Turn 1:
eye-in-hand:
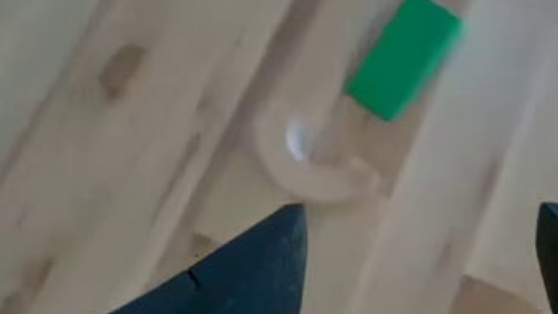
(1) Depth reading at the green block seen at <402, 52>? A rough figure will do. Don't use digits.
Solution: Twenty-five centimetres.
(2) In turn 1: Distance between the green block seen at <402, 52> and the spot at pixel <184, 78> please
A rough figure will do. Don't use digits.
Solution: Eleven centimetres.
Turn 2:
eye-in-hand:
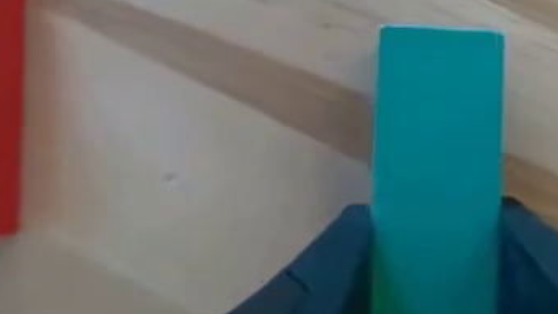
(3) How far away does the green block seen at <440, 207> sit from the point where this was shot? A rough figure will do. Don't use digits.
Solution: Nine centimetres.
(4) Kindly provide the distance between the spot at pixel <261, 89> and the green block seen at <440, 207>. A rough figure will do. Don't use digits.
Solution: Five centimetres.
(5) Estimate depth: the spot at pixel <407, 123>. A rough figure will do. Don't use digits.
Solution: Nine centimetres.
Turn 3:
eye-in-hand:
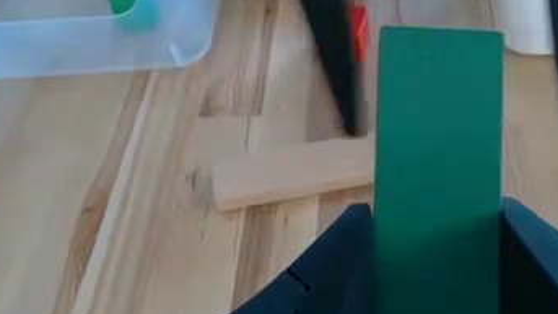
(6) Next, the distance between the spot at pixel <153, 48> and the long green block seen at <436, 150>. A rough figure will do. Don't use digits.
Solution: Thirty-three centimetres.
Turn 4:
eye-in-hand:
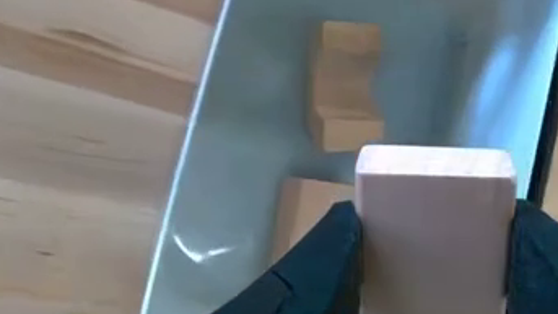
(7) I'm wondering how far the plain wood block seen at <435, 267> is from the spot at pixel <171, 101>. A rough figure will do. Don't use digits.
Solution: Eighteen centimetres.
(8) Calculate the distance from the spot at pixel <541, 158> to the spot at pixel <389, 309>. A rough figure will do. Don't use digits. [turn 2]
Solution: Five centimetres.
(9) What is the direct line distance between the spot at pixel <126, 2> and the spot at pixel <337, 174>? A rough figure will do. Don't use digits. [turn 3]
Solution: Twenty-two centimetres.
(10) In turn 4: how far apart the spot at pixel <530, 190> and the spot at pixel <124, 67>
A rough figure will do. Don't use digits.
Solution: Twenty-four centimetres.
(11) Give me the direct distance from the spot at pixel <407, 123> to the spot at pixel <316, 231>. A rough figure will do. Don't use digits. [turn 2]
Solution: Three centimetres.
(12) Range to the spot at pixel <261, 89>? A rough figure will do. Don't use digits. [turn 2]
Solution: Twelve centimetres.
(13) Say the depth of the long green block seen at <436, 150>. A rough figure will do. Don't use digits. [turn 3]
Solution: Nine centimetres.
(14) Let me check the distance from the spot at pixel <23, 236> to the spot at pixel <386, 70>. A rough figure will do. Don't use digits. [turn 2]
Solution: Nine centimetres.
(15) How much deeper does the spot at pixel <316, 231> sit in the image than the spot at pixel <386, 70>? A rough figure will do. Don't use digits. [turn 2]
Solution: Two centimetres.
